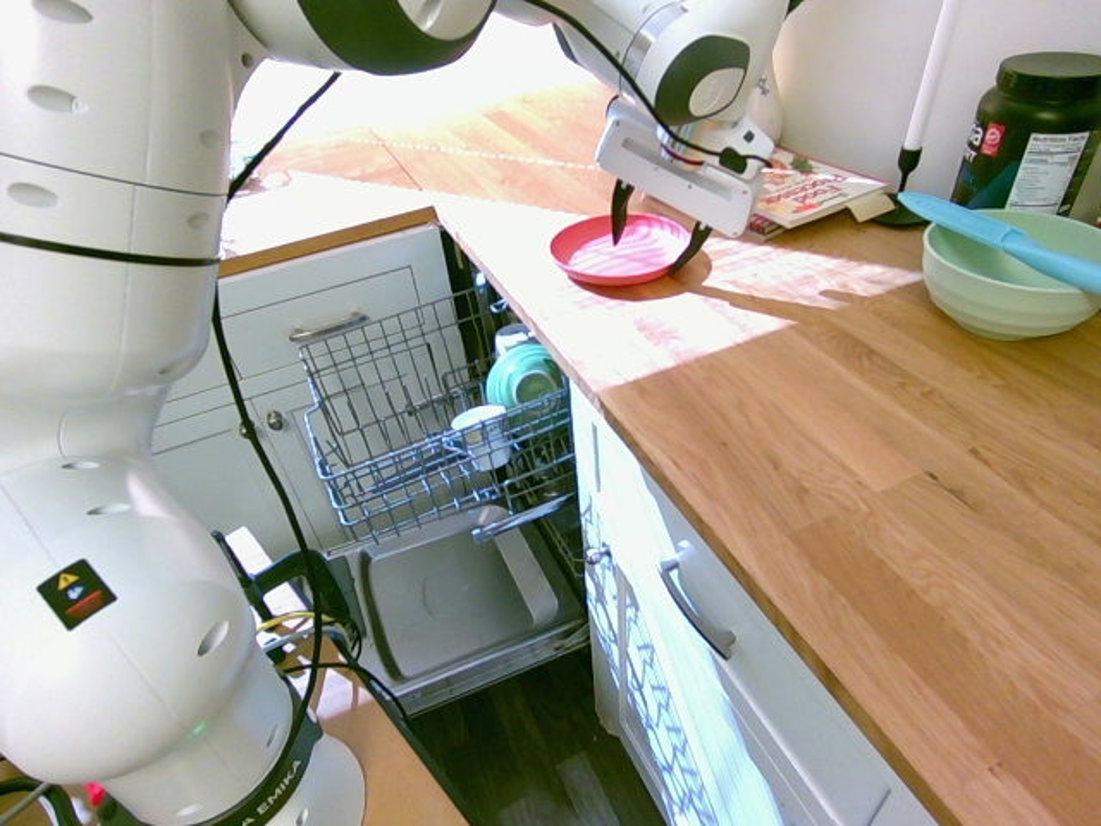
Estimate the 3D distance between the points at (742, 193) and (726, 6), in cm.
19.7
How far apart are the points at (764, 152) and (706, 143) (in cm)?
6.5
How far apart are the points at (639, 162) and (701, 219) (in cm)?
9.9
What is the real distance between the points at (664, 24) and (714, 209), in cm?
23.2
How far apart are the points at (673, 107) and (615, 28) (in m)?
0.089
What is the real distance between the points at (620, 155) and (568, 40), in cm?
17.3
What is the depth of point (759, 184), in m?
0.735
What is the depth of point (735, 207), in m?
0.757
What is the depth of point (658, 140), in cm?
75.6
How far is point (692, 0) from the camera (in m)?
0.592
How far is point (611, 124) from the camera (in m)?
0.776
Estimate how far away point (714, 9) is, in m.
0.587
